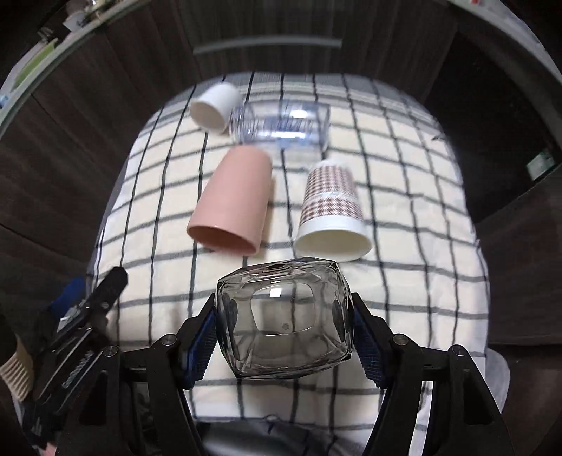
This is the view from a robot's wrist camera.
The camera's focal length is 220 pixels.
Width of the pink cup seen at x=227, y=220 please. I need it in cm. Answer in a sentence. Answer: The pink cup seen at x=227, y=220 is roughly 6.5 centimetres across.
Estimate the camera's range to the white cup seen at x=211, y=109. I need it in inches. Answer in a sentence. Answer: The camera sees the white cup seen at x=211, y=109 at a depth of 9.9 inches.
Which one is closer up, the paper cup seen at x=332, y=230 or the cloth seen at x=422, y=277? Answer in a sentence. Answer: Weighing the paper cup seen at x=332, y=230 against the cloth seen at x=422, y=277 for camera distance, the nearer is the paper cup.
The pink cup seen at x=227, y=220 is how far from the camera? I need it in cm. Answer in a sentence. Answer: In this image, the depth of the pink cup seen at x=227, y=220 is roughly 17.7 centimetres.
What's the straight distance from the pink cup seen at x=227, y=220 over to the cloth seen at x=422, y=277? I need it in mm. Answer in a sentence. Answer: Measured point to point, the pink cup seen at x=227, y=220 and the cloth seen at x=422, y=277 are 227 millimetres apart.
